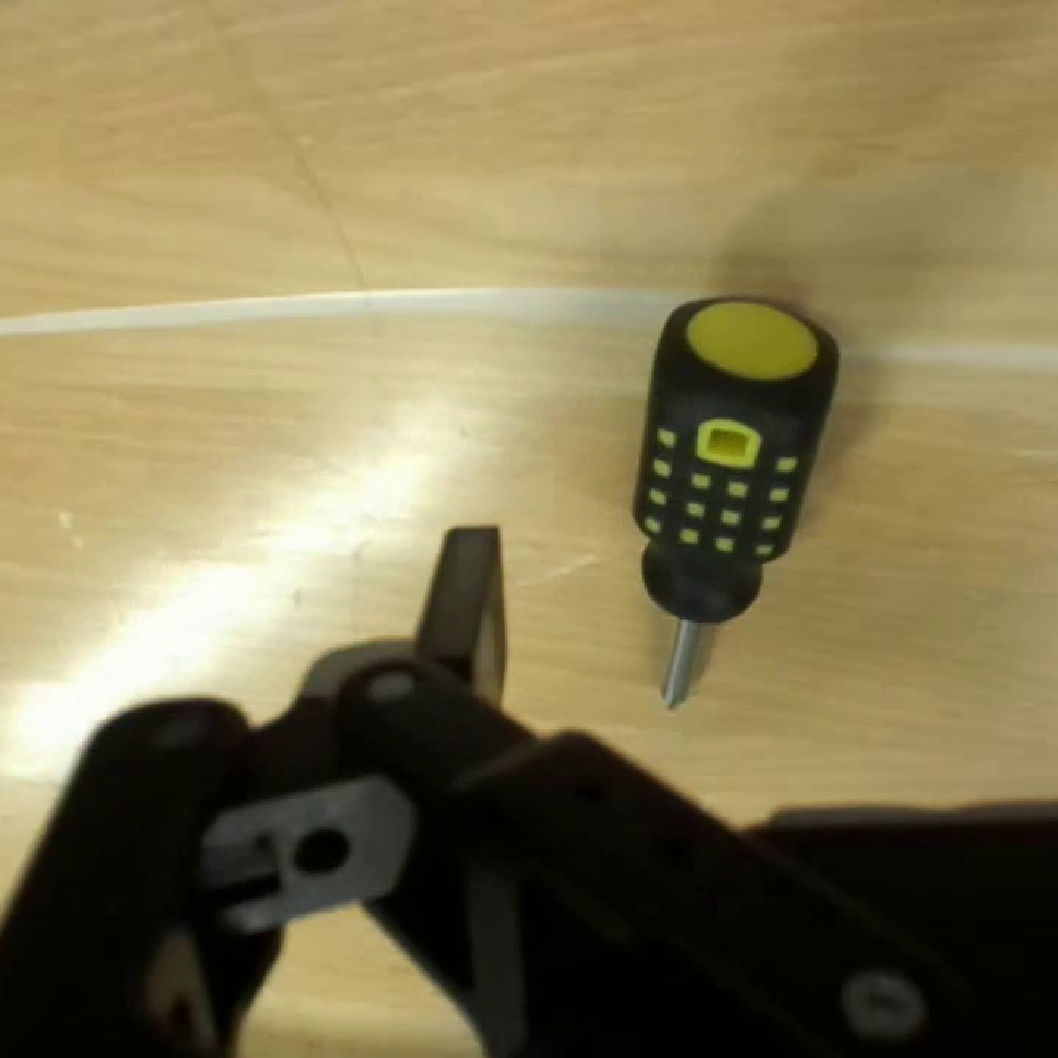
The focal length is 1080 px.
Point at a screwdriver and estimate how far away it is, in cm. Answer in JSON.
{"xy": [741, 391], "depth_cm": 19.0}
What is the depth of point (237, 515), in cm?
28.8
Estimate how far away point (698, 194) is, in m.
0.223
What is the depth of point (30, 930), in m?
0.079
